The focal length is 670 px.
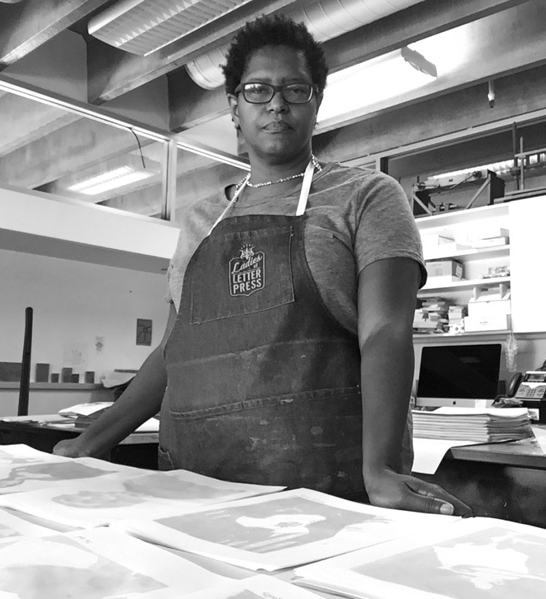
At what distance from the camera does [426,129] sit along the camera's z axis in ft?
16.7

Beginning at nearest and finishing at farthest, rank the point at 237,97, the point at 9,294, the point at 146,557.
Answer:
the point at 146,557, the point at 237,97, the point at 9,294

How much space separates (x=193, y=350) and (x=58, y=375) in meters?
5.29

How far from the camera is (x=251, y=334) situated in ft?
3.43

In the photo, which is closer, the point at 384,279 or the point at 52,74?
the point at 384,279

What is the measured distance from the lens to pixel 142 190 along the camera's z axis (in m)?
6.48

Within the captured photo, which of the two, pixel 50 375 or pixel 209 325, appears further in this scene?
pixel 50 375

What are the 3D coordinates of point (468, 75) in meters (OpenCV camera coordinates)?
(1.20, -1.38, 4.14)

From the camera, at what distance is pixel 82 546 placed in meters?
0.54

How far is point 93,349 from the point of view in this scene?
20.9 ft

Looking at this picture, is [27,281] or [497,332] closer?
[497,332]

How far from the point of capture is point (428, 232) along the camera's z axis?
16.5 feet

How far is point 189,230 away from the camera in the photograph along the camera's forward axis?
1.25m

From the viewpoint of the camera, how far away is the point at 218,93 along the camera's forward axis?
4.95 m

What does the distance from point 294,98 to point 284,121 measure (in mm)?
40

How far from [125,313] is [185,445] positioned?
5820 millimetres

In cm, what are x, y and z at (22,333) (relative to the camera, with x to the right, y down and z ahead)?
(-222, 30, 596)

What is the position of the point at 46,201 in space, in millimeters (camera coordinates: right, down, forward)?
(-1607, -698, 4789)

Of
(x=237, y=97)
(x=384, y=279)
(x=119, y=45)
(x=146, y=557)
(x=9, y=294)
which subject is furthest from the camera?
(x=9, y=294)

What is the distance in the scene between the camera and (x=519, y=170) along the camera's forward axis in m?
4.55

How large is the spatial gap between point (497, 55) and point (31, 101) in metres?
3.34

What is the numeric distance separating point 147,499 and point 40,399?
514cm

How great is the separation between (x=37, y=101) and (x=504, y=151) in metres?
3.52
